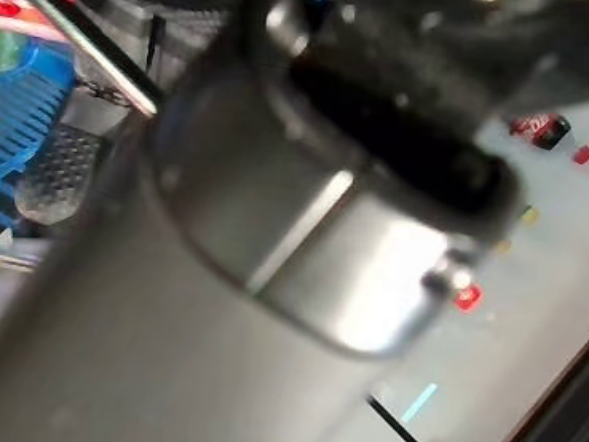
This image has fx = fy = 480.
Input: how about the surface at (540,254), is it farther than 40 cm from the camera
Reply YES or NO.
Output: YES
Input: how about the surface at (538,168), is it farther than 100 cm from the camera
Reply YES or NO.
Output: NO
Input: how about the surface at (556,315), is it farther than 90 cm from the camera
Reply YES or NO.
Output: NO
